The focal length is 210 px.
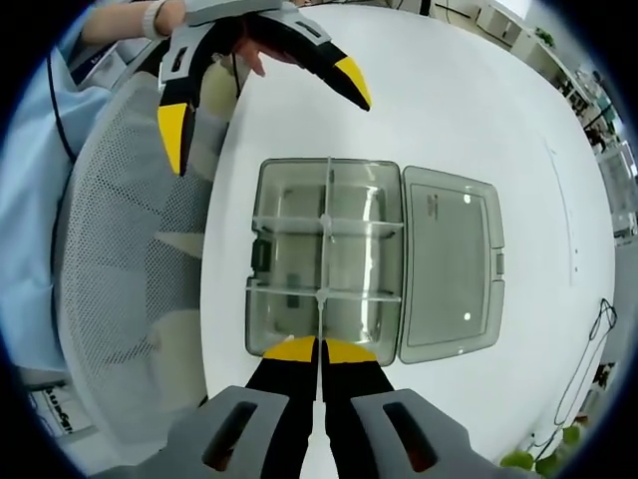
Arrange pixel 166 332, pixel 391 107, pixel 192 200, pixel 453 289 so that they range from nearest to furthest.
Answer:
pixel 453 289
pixel 166 332
pixel 391 107
pixel 192 200

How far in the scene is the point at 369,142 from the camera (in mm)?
208

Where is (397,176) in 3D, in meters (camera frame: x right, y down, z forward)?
(0.064, -0.055, 0.159)

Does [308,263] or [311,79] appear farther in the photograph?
[311,79]

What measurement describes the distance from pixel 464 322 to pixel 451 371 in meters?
0.07

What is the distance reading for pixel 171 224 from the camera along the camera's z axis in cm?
21.5

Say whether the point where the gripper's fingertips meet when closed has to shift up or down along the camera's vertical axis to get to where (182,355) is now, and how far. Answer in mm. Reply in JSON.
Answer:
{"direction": "down", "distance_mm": 77}

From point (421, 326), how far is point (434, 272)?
4.6 centimetres

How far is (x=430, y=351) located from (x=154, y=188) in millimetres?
332

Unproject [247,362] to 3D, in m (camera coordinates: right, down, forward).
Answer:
(-0.075, 0.123, 0.185)

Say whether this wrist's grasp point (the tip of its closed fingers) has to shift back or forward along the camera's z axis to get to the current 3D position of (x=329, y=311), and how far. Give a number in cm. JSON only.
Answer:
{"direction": "forward", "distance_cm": 6.0}

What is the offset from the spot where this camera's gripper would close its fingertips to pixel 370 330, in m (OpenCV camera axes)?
(0.043, 0.018, 0.054)

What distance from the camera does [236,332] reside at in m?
0.19

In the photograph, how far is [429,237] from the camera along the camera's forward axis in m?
0.16

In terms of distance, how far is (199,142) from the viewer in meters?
0.21

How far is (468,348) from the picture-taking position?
5.45 inches

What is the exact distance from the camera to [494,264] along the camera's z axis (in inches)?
5.97

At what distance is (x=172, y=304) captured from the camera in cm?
20.7

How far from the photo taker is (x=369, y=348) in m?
0.18

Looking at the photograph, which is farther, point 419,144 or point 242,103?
point 242,103

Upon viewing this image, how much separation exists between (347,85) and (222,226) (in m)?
0.18

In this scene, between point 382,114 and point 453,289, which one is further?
point 382,114

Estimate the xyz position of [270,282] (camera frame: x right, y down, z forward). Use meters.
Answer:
(-0.046, 0.037, 0.192)

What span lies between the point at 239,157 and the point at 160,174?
104mm

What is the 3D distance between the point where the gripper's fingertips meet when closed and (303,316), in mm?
65

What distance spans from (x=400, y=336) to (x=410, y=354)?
2.2cm

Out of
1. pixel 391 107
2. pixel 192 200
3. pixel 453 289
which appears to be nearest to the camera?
pixel 453 289
